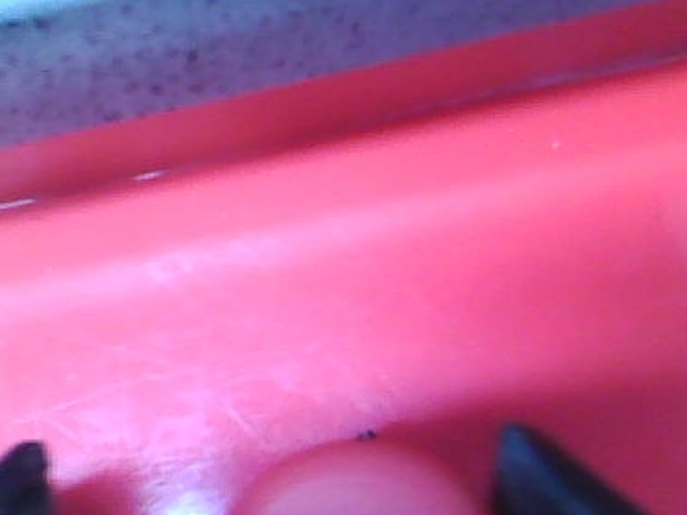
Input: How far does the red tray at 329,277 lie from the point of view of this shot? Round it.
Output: 7in
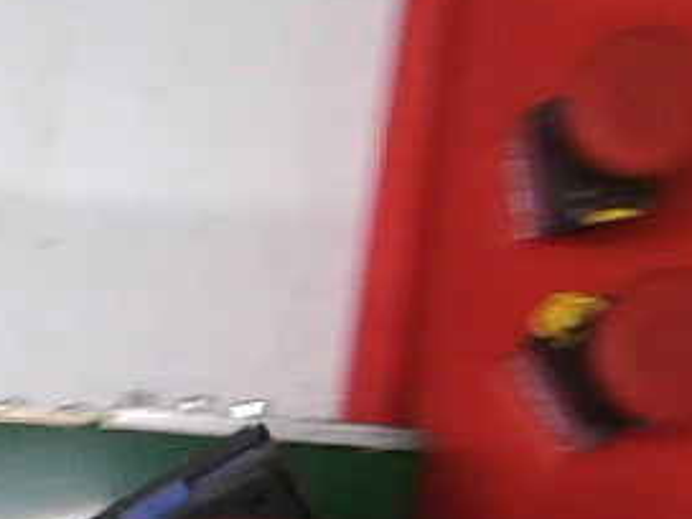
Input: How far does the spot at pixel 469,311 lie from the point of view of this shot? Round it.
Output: 15in
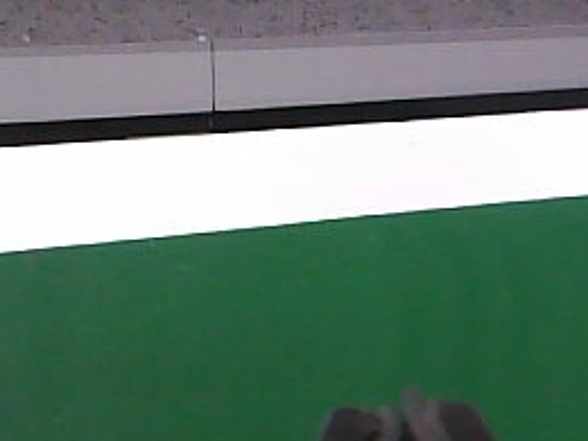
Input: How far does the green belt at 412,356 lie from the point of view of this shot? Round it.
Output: 15in
